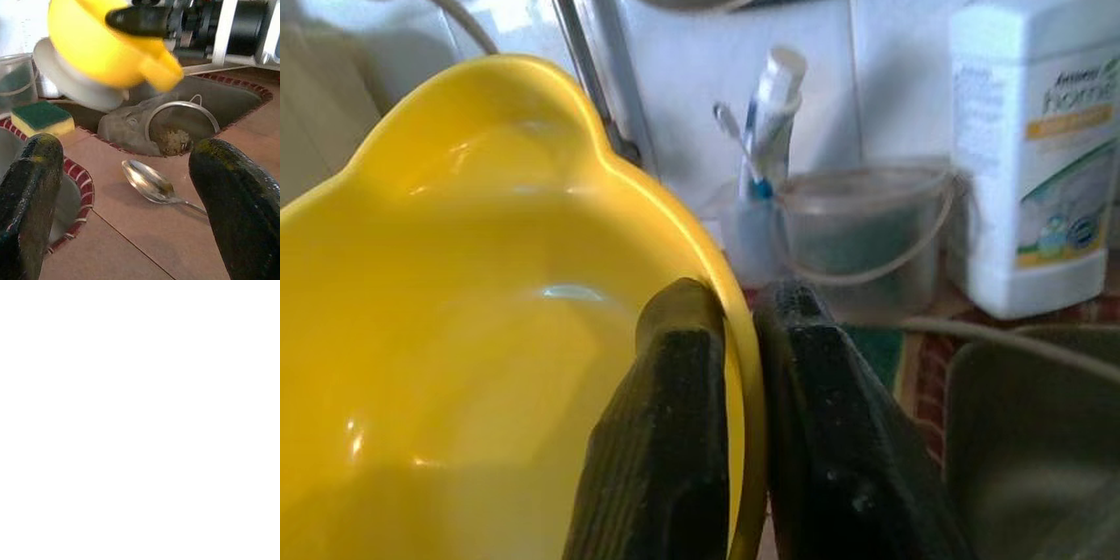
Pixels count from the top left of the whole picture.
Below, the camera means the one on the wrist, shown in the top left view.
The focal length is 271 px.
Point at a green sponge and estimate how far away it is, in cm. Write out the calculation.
Position in the image: (42, 118)
Edge pixels: (10, 119), (73, 118)
Apparent span = sqrt((73 - 10)**2 + (119 - 118)**2) = 63 px
True span ~ 10.4 cm
Distance = focal length * true span / apparent span = 271 * 10.4 / 63 = 44.7 cm
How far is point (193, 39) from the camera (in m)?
0.23
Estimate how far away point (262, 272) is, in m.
0.06
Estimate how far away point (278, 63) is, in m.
0.21
